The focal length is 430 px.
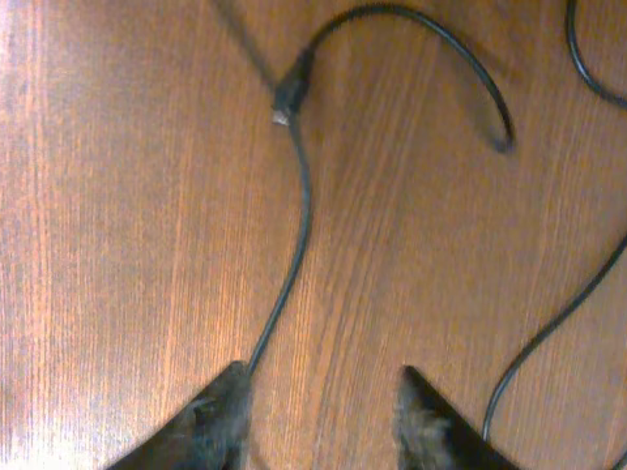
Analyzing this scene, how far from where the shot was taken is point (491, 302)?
33.1cm

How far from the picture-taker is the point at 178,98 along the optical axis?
10.66 inches

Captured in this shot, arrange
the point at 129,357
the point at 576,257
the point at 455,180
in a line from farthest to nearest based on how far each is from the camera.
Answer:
1. the point at 576,257
2. the point at 455,180
3. the point at 129,357

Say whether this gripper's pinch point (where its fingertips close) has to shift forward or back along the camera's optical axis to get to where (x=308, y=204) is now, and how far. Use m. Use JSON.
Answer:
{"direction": "forward", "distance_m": 0.199}

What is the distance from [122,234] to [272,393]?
5.85 inches

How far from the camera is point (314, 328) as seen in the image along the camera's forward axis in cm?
30.3

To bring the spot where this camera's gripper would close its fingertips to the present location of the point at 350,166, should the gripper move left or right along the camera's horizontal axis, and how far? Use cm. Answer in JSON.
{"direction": "right", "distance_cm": 2.3}

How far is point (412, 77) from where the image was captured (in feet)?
0.98

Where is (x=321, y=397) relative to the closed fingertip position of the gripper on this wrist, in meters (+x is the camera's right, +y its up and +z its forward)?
(0.003, -0.085, 0.215)

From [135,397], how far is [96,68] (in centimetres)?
21.0

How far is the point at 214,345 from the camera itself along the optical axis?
0.29 m

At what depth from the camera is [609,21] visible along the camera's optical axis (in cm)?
32.7

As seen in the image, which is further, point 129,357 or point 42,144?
point 129,357

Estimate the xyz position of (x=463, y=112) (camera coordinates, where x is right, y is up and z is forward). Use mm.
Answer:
(111, 91, 310)

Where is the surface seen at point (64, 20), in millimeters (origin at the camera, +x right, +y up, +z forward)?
(-147, 127, 254)

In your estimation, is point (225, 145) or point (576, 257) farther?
point (576, 257)

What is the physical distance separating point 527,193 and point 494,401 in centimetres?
17.0

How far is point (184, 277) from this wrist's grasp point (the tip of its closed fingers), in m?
0.21

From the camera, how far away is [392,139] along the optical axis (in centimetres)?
30.1

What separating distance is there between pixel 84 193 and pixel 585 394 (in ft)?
1.39

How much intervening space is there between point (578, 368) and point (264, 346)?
272 mm

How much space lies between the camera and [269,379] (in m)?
0.30

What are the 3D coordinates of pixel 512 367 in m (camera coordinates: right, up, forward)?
(0.163, -0.109, 0.339)

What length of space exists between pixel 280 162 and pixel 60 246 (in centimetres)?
14.6

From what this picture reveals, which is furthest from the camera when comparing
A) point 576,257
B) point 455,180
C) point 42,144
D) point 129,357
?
point 576,257

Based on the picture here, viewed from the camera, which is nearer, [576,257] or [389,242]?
[389,242]

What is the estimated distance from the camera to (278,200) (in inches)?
11.40
